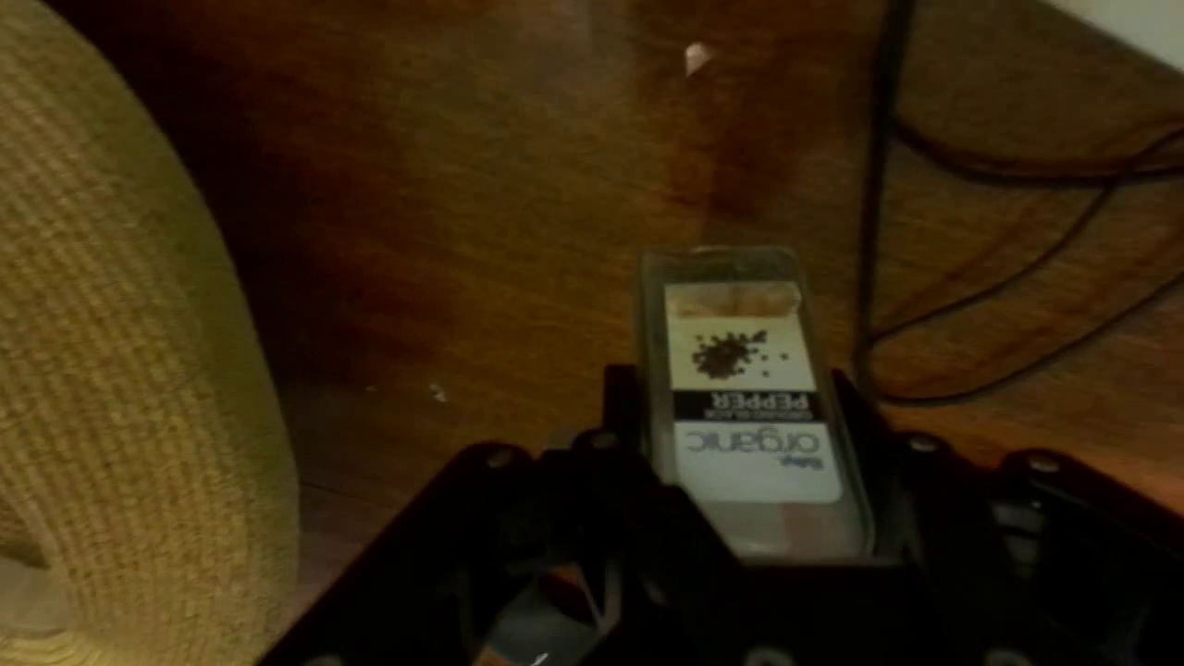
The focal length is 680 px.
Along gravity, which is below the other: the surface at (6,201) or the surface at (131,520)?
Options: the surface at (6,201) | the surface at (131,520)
the surface at (6,201)
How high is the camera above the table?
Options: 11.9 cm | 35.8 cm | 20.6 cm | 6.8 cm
20.6 cm
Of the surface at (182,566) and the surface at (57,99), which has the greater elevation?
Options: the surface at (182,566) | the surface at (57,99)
the surface at (182,566)
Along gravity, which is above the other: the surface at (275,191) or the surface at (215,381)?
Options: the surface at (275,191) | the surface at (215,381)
the surface at (215,381)
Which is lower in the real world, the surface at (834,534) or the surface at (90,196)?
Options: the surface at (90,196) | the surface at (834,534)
the surface at (90,196)
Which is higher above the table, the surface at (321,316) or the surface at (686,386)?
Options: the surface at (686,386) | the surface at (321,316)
the surface at (686,386)
